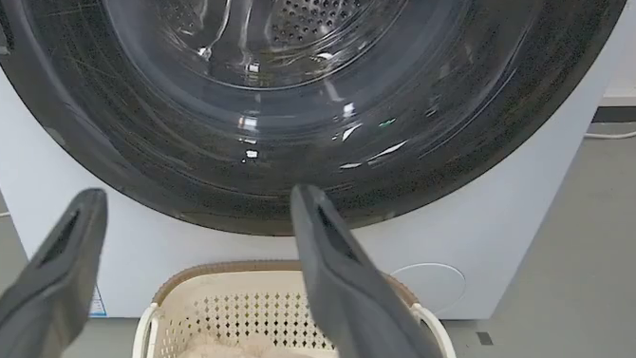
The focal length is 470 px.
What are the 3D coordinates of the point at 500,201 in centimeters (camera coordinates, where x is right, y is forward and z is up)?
(19.0, 54.7, -2.5)

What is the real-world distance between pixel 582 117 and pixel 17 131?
547mm

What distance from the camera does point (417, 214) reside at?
21.47 inches

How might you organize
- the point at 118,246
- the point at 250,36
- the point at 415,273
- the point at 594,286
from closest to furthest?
the point at 250,36
the point at 118,246
the point at 415,273
the point at 594,286

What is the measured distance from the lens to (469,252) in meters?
0.594

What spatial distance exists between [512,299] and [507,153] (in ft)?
1.298

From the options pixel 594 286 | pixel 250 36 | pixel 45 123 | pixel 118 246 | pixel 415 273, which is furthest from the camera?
pixel 594 286

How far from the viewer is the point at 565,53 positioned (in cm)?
40.0

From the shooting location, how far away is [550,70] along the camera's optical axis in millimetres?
407

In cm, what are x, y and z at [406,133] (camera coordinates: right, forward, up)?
(7.7, 44.4, 4.1)

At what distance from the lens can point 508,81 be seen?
1.364ft

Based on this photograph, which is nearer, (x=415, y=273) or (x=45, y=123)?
(x=45, y=123)

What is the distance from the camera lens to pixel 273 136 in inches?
18.39

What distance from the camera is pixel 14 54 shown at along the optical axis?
1.110 ft

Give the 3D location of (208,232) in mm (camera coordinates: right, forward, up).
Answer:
(-125, 523, -62)

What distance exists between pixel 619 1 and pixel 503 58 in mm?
81

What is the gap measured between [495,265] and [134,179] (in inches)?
17.42

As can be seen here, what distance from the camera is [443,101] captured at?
0.433 m

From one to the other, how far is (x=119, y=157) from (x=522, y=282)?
0.646 metres

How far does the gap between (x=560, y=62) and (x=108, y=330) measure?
611 mm

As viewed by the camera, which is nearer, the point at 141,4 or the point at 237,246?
the point at 141,4

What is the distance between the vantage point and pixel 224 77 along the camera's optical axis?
18.13 inches

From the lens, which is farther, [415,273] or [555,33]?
[415,273]
